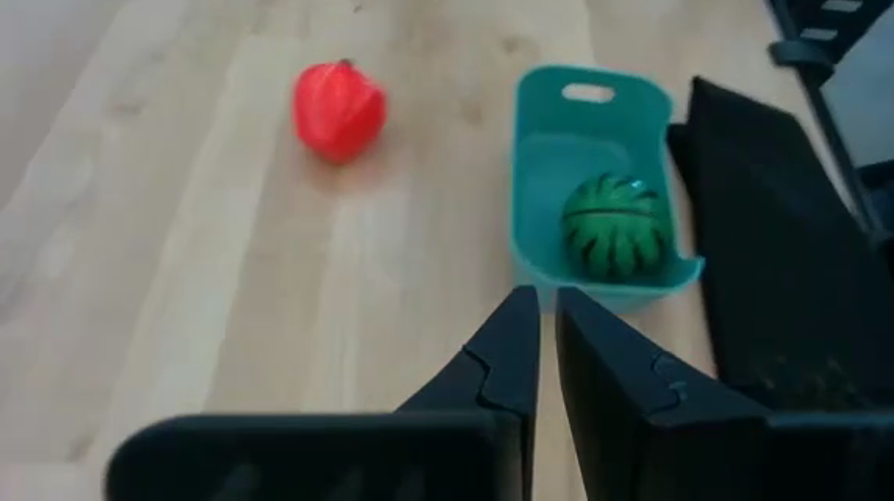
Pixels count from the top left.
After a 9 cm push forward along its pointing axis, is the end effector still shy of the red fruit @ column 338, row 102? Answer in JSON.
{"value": true}
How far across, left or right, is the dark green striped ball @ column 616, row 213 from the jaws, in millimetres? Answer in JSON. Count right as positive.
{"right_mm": 50}
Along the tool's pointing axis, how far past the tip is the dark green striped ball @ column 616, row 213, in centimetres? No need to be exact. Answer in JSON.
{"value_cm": 17}
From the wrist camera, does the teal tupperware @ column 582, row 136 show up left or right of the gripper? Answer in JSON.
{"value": "right"}
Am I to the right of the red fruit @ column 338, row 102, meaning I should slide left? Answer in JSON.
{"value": true}
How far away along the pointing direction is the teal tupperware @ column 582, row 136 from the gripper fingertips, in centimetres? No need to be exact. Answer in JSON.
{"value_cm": 27}
